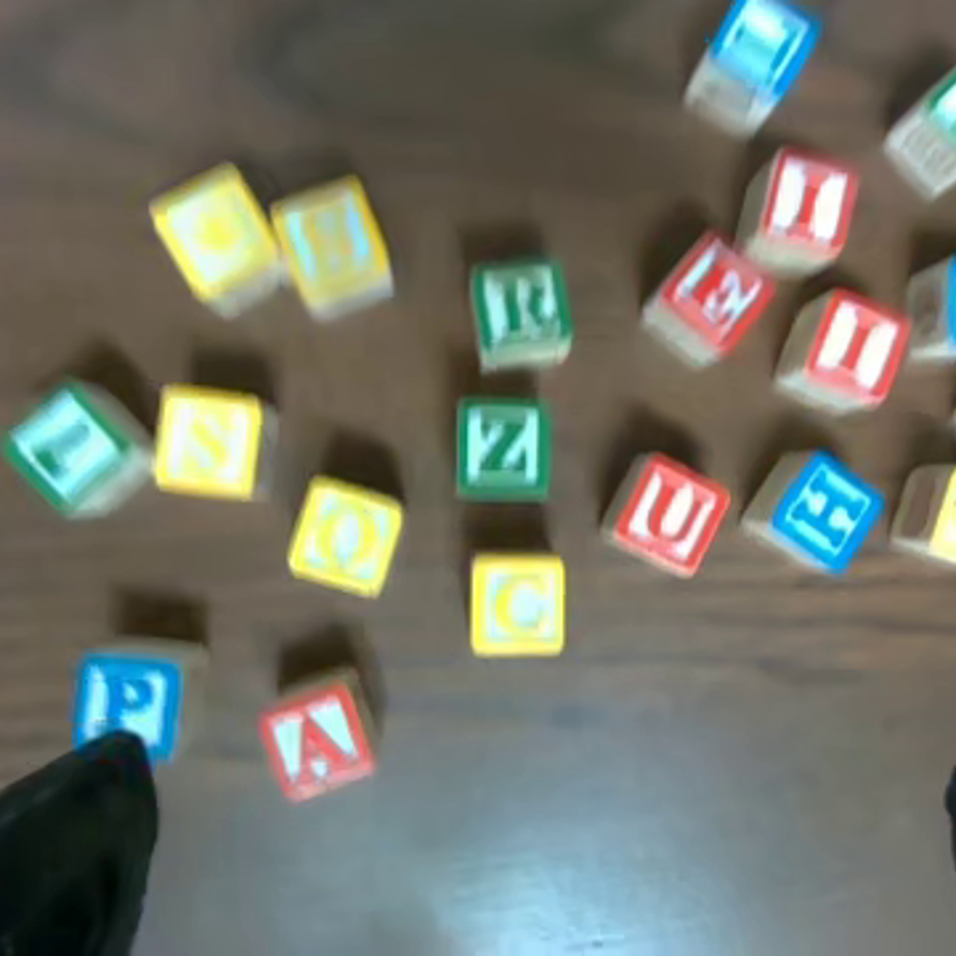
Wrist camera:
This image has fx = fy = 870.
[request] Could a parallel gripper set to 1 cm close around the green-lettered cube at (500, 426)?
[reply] no
